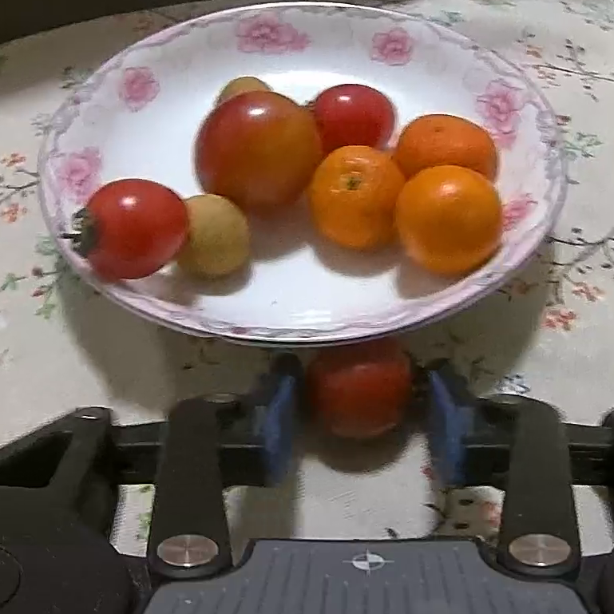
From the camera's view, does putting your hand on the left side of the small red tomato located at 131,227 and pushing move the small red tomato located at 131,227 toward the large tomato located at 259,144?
yes
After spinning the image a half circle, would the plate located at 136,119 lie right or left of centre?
right
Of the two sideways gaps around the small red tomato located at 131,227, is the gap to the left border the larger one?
no
